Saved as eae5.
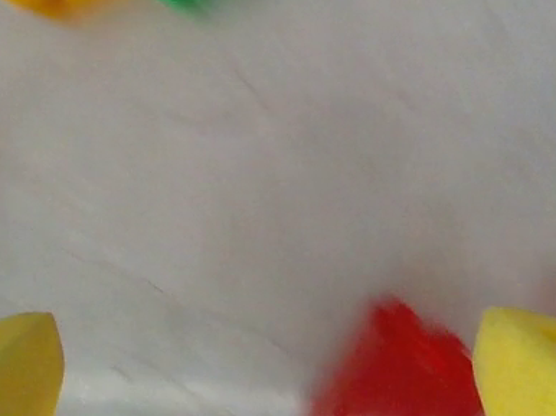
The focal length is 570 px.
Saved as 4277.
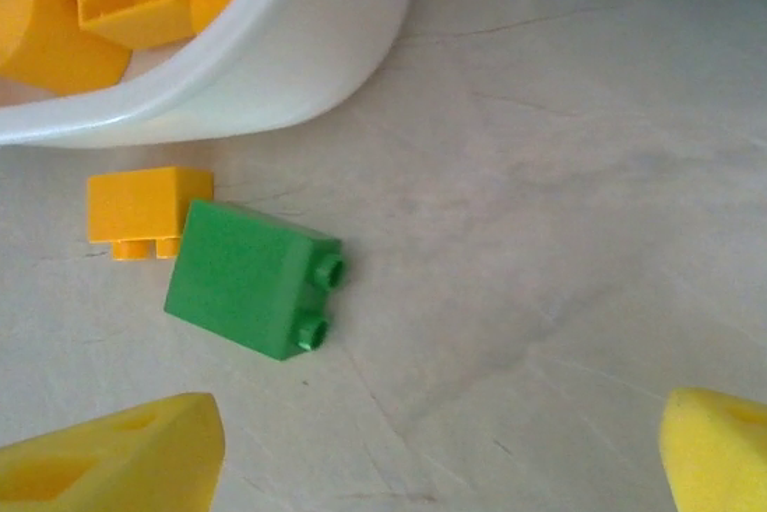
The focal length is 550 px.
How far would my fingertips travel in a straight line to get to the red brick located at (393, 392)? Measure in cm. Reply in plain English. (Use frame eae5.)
Measured from the fingertips, the red brick located at (393, 392) is 6.9 centimeters away.
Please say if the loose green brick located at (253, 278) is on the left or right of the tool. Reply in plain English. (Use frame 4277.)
Relative to my fingers, the loose green brick located at (253, 278) is on my left.
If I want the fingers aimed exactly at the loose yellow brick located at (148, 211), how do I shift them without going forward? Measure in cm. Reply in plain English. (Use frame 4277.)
In the wrist camera view, aligning the jaws with the loose yellow brick located at (148, 211) takes a move of 7.8 centimeters left and 0.7 centimeters up.
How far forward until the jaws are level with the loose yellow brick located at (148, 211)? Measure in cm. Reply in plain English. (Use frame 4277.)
The gripper's remaining advance to be level with the loose yellow brick located at (148, 211) is 6.5 centimeters.
